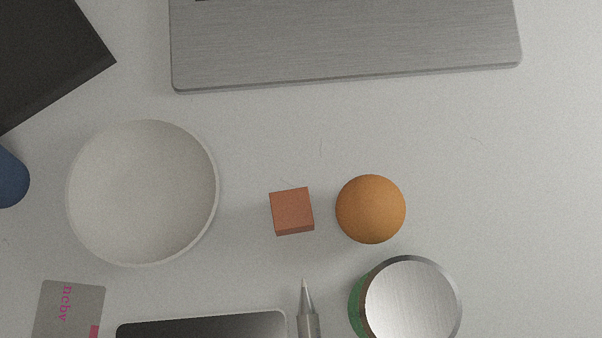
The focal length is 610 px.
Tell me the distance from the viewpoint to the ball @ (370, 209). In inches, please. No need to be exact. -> It's 18 inches away.
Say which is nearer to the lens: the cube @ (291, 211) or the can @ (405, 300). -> Closer: the can
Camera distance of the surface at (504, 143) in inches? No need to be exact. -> 21 inches.
